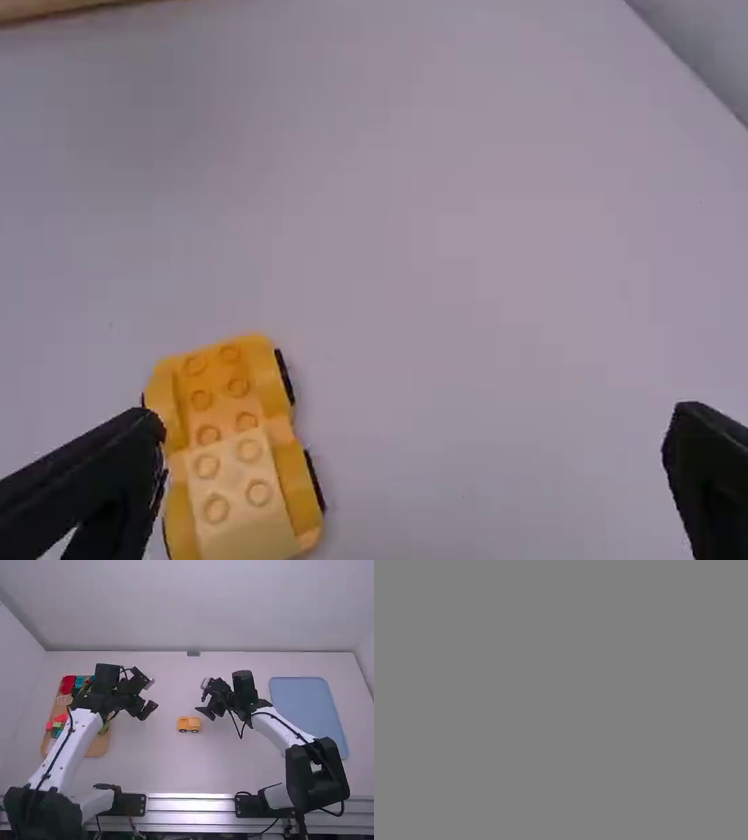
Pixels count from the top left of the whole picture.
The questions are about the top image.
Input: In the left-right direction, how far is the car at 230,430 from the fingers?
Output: left: 0.077m
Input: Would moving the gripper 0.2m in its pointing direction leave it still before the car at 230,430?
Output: nope
